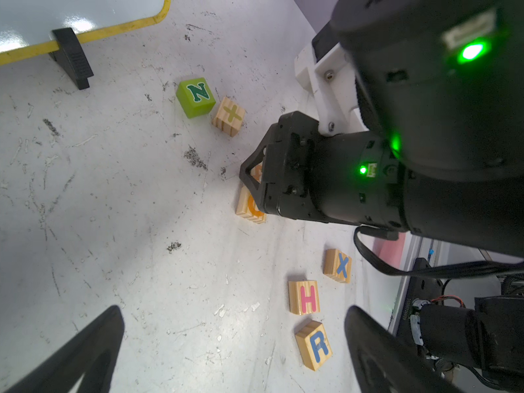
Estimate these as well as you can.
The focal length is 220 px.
(1) Side of the orange-lettered block at x=248, y=209 with respect to the end effector: left or right?
Solution: right
(2) Does the TCP fall short of the orange-lettered block at x=248, y=209 after 10 inches along its heading? Answer yes or no.
Solution: No.
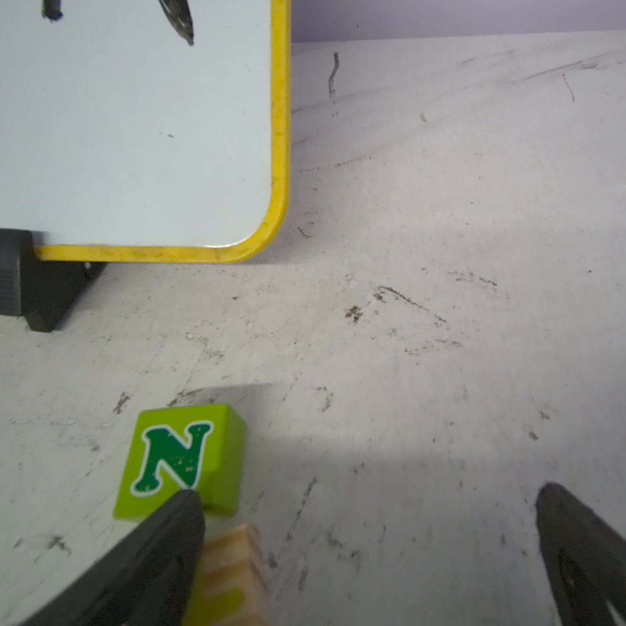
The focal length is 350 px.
(3) Side of the ninth pale cube at x=232, y=574 with respect to the end effector: left or right?
Solution: left
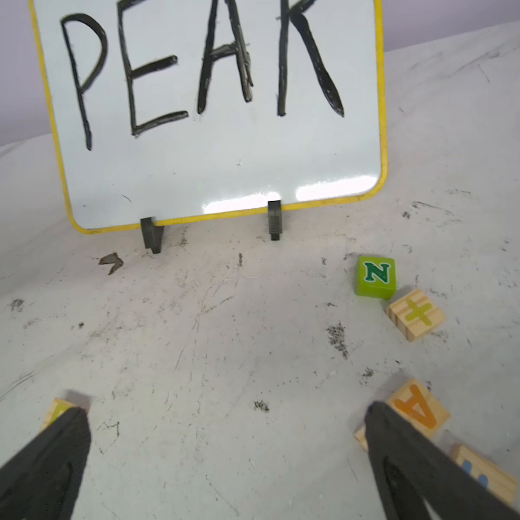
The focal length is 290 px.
(4) Side of the block at x=418, y=407 with respect to the end effector: left or right?
Solution: right
